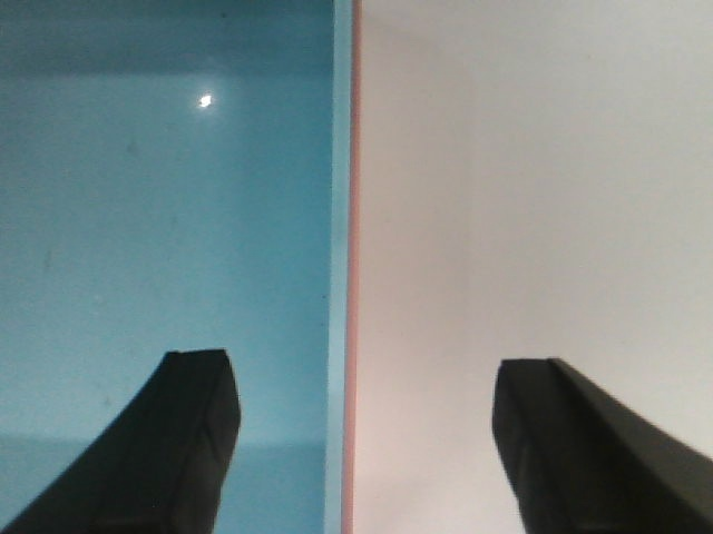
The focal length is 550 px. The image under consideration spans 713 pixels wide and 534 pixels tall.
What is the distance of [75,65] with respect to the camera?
0.263m

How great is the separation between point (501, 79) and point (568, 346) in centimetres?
13.0

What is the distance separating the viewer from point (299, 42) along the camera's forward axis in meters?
0.252

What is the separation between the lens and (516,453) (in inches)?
3.84

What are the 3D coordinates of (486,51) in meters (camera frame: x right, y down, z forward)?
(0.061, -0.093, 0.259)

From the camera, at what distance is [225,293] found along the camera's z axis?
0.257 m

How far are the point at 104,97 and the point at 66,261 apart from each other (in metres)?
0.087

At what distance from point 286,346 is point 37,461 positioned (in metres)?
0.146

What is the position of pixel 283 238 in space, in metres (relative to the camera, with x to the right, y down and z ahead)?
(-0.034, -0.005, 0.254)

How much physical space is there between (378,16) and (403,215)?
96 mm

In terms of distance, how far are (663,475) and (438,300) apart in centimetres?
19.6

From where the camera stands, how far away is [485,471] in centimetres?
27.0

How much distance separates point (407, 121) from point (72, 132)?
15.9 cm

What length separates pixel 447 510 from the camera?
0.881ft

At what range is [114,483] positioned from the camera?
0.076 meters

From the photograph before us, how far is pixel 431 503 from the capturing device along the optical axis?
269mm

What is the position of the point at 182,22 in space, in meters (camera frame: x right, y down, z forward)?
(-0.081, -0.106, 0.259)

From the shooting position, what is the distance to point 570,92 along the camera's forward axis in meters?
0.257
